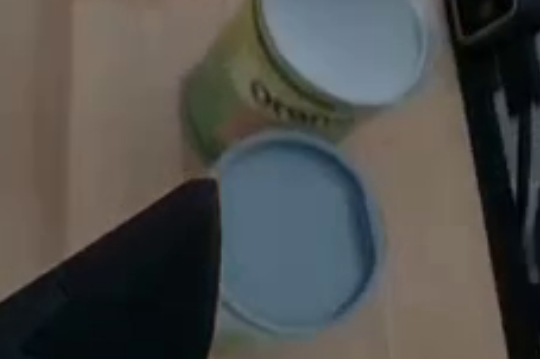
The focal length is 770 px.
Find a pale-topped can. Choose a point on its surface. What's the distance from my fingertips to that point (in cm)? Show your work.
Where the fingertips would meet: pixel (392, 225), depth ≈ 11.0 cm
Pale-topped can: pixel (293, 231), depth ≈ 25.0 cm
Ahead = object depth − fingertip depth = 25.0 − 11.0 = 14.0 cm
Right of the fingertips ≈ -1.9 cm
Down from the fingertips ≈ 2.7 cm
Straight-line distance = √(ahead² + right² + down²) = √(14.0² + (-1.9)² + 2.7²) = 14.4 cm
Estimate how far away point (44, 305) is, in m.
0.068
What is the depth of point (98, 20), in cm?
33.1
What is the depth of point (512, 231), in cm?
37.9
